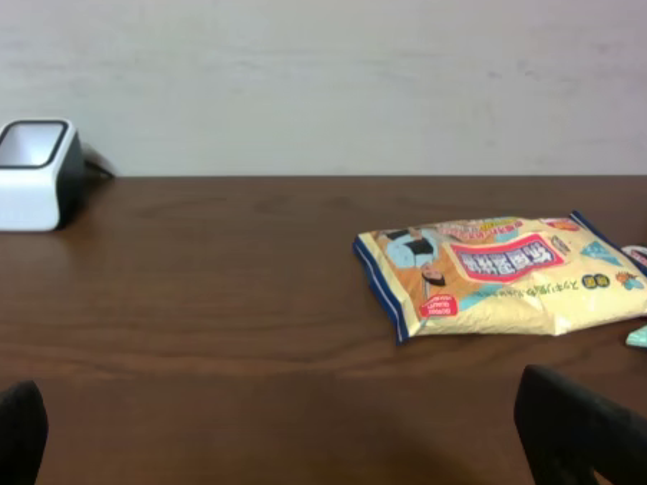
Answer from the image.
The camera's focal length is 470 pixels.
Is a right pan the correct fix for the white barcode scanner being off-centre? no
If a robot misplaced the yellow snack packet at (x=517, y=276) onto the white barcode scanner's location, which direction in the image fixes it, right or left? right
